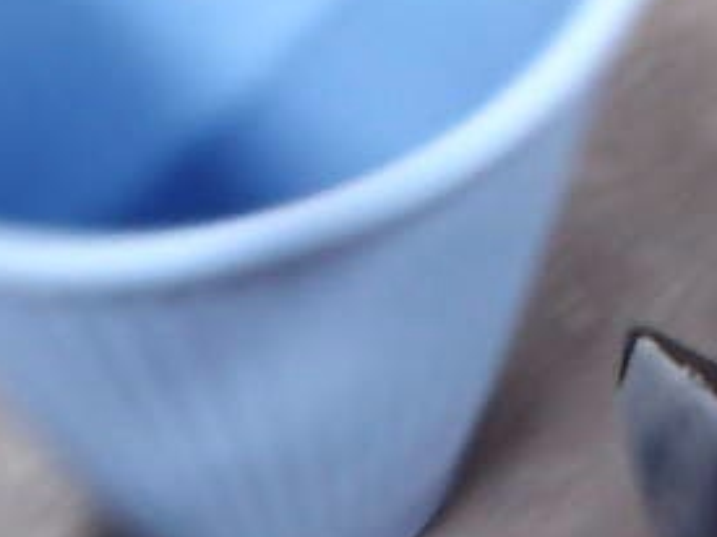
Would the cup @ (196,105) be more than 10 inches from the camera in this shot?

No.

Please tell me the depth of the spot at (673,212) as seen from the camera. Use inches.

~8.0 inches.

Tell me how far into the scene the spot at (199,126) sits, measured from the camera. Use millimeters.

~173 millimeters.

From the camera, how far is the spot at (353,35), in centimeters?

~15.2 centimeters.

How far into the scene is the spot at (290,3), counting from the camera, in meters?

~0.153 meters.

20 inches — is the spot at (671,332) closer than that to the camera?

Yes.

